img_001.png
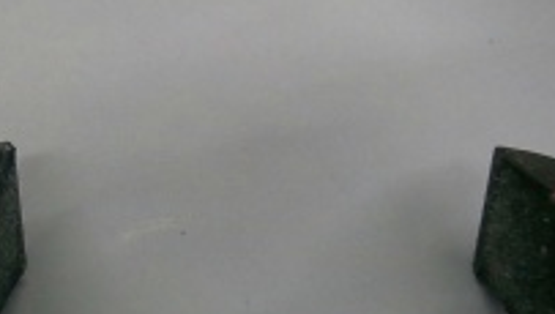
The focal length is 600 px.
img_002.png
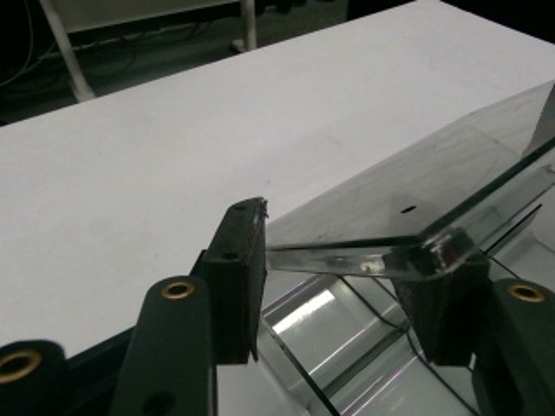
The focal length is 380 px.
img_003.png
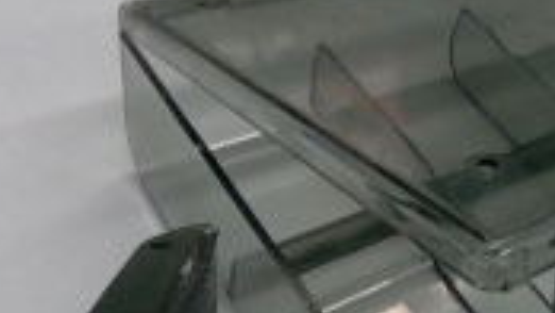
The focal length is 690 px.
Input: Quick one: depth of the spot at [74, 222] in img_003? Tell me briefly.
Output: Its depth is about 7.4 inches.
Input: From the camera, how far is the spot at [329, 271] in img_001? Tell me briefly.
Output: 4.2 inches, roughly.
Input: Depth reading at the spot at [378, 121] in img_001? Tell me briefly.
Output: Close to 4.8 inches.
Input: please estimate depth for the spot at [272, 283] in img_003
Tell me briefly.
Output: 5.4 inches, roughly.
